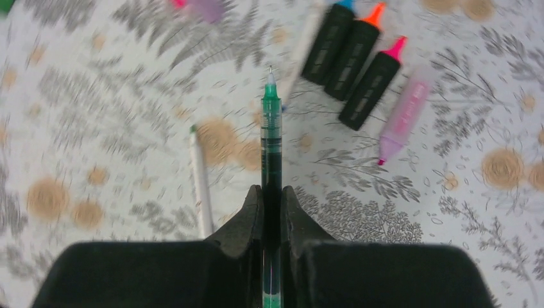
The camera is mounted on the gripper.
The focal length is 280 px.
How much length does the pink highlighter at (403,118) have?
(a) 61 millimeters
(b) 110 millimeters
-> (b)
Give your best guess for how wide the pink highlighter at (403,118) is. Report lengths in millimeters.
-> 23 millimeters
